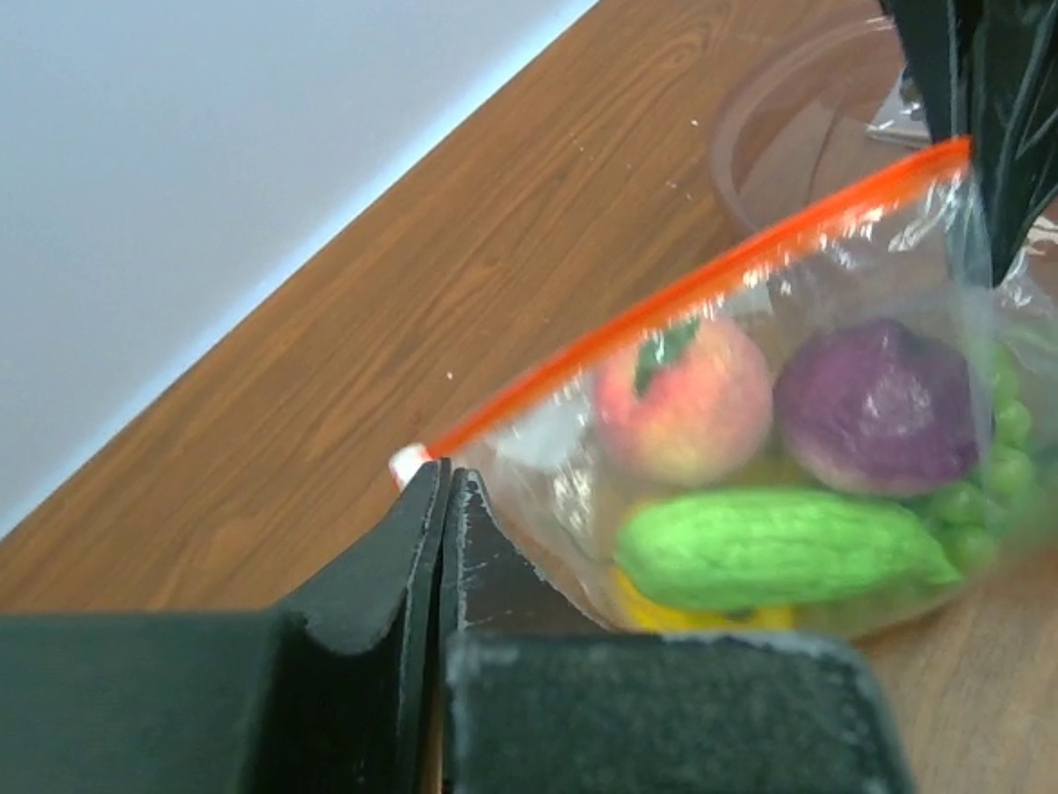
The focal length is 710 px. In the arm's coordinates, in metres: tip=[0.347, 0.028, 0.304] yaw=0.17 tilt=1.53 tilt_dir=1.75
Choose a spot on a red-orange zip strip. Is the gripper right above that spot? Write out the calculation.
Red-orange zip strip: at (679, 297)
Spot straight below the gripper: (592, 754)
Gap right in the picture ≈ 0.061 m
Gap up in the picture ≈ 0.084 m
Picture right, in the arm's axes = (cos(yaw), sin(yaw)) = (cos(0.17), sin(0.17)) = (0.986, 0.169)
Picture up, in the arm's axes = (-sin(yaw), cos(yaw)) = (-0.169, 0.986)
Move = gap right × picture right + gap up × picture up = 0.061 × (0.986, 0.169) + 0.084 × (-0.169, 0.986) = (0.046, 0.093) m
Goal = tip + move = (0.347, 0.028) + (0.046, 0.093) = (0.393, 0.121) m
Distance to move = √(0.046² + 0.093²) = 0.104 m
Lined up (within 0.02 m)? 0.104 ≥ 0.02, so no
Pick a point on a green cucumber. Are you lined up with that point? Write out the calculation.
Green cucumber: at (778, 547)
Spot straight below the gripper: (592, 754)
Gap right in the picture ≈ 0.088 m
Gap up in the picture ≈ 0.036 m
Picture right, in the arm's axes = (cos(yaw), sin(yaw)) = (cos(0.17), sin(0.17)) = (0.986, 0.169)
Picture up, in the arm's axes = (-sin(yaw), cos(yaw)) = (-0.169, 0.986)
Move = gap right × picture right + gap up × picture up = 0.088 × (0.986, 0.169) + 0.036 × (-0.169, 0.986) = (0.081, 0.050) m
Goal = tip + move = (0.347, 0.028) + (0.081, 0.050) = (0.428, 0.078) m
Distance to move = √(0.081² + 0.050²) = 0.095 m
Lined up (within 0.02 m)? 0.095 ≥ 0.02, so no
